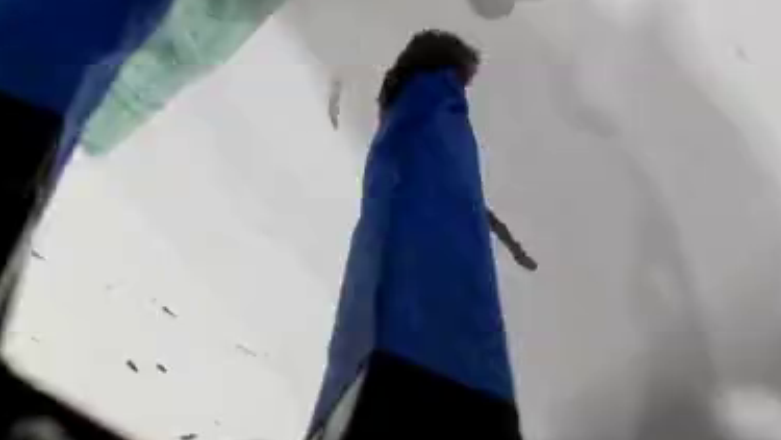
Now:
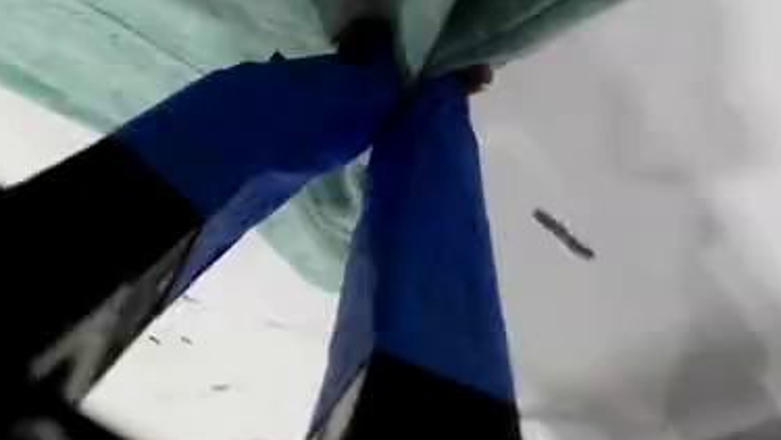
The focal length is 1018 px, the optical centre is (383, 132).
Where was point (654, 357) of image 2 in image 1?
[621, 415]
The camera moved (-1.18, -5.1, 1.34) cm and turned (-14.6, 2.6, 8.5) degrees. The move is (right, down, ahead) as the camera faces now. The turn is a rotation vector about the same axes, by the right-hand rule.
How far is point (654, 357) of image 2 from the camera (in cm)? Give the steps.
In image 1: (621, 415)
Lens distortion: small
With the camera's turn undone = (621, 415) rotated by (14.6, -2.6, -8.5) degrees = (585, 115)
Parallax in y = 115 - 357 = -242 px
Pixels from centre = 115 - 132 = -17 px
Depth = (focal length · move down - pixels from centre · move ahead) / parallax = (1018 · (-5.1) - (-17) · 1.34) / (-242) = (-5191.8 - (-22.78)) / (-242) = -5169.02 / (-242) = 21.4 cm
